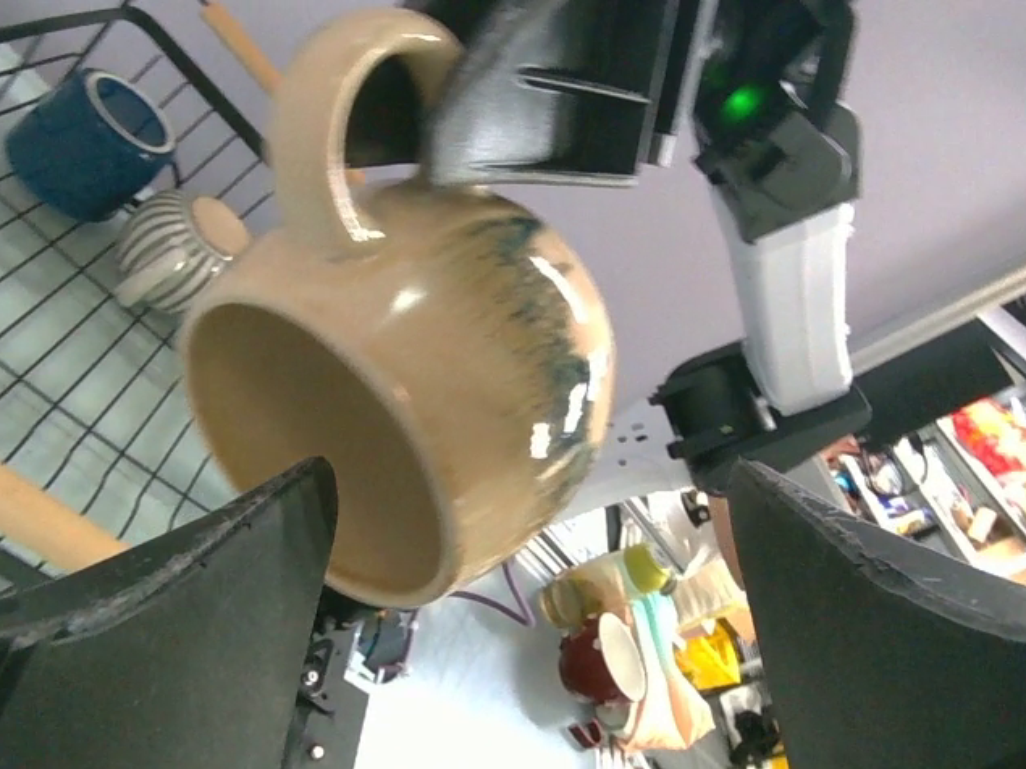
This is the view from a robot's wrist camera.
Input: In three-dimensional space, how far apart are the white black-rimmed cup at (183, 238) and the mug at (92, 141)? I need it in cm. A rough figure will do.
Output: ~9 centimetres
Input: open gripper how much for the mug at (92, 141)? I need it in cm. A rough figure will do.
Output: 11 centimetres, roughly.
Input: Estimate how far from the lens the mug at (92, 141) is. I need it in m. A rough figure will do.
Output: About 0.51 metres from the camera.
